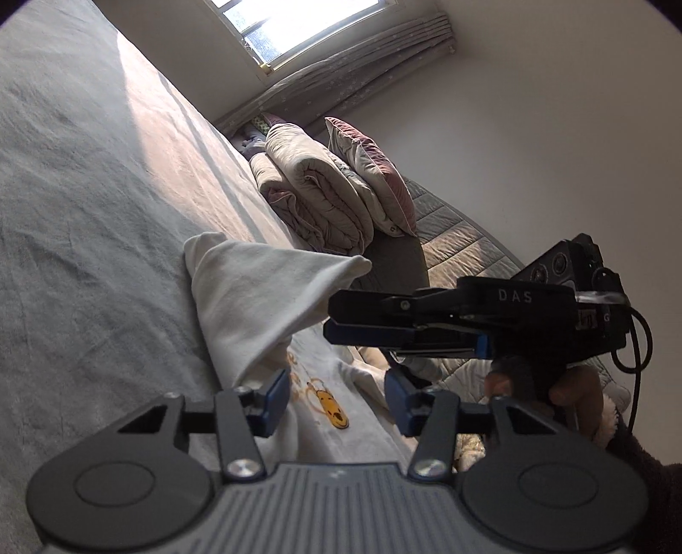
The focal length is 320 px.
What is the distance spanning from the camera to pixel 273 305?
0.662ft

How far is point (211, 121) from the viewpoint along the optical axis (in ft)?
6.504

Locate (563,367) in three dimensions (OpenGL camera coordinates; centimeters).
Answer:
(15.4, -4.6, -17.3)

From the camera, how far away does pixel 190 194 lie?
15.15 inches

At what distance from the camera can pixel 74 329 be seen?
107 mm

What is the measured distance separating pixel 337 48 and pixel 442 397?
2737 millimetres

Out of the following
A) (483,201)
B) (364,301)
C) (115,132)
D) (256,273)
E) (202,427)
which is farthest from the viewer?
(483,201)

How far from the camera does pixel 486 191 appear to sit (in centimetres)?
147.5

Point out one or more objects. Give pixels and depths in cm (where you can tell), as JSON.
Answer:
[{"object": "curtained window", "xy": [298, 25]}, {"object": "pillow", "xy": [371, 179], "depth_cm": 118.2}]

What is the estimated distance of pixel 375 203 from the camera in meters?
1.196

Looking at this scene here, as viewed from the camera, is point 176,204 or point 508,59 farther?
point 508,59

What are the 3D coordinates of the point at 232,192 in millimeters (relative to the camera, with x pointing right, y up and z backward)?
(-225, 232, -641)

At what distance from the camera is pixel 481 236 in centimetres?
130.7

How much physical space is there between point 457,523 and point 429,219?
1.529 m

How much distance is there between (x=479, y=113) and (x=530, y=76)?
24.62 inches

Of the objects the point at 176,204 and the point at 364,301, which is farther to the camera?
the point at 176,204

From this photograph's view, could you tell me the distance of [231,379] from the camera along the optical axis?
0.169 metres

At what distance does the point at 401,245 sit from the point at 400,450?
109.0 centimetres
